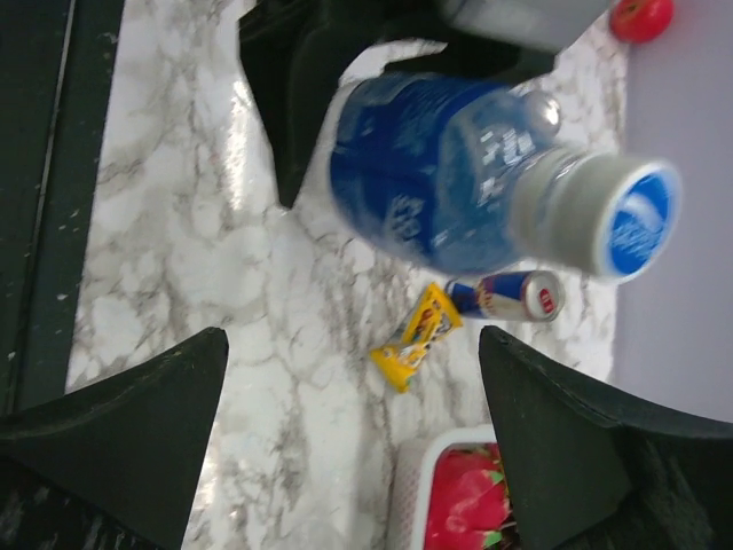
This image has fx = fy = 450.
To reach the horizontal middle of the picture, the marble seen at (x=195, y=249) must slide right.
The vertical direction in the picture that takes the white fruit basket seen at (x=420, y=461) to the small whitish bottle cap seen at (x=597, y=214) is up.
direction to move the marble seen at (x=195, y=249) to reach the yellow snack packet seen at (x=433, y=317), left or right: right
from the camera's view, the white fruit basket seen at (x=420, y=461) is, relative to the marble seen at (x=195, y=249), on the right.
The gripper lines up with the small whitish bottle cap seen at (x=597, y=214) by moving to the right.
